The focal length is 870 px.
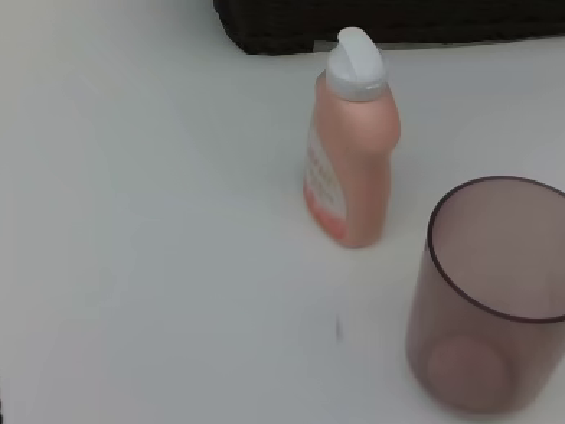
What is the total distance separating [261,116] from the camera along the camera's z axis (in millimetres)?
524

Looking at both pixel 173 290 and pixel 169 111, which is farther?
pixel 169 111

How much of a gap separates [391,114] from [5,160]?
22.8cm

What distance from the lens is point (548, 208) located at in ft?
1.230

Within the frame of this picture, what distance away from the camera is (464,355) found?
0.370 metres

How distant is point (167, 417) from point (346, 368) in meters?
0.087

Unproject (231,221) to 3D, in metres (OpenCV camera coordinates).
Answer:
(-0.028, 0.005, 0.475)

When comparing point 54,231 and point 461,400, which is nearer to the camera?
point 461,400

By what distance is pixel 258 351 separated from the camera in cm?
42.9

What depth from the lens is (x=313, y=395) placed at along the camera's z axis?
41.6 cm

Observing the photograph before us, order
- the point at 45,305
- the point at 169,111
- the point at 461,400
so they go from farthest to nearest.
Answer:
the point at 169,111 → the point at 45,305 → the point at 461,400

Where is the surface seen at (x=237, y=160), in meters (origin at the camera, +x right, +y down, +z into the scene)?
(-0.026, -0.029, 0.502)

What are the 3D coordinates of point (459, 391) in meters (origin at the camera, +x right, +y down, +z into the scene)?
(0.077, 0.078, 0.393)

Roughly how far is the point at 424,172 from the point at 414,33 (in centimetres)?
10.4

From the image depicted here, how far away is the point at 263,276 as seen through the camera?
45.5 centimetres

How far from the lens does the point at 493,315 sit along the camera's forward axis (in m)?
0.337

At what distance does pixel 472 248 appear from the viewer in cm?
39.9

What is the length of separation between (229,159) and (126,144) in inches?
2.43

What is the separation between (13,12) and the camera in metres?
0.575

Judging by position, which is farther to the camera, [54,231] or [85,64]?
[85,64]

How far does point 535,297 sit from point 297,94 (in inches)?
7.94

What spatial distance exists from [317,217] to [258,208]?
35mm

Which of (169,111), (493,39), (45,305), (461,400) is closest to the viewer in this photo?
(461,400)
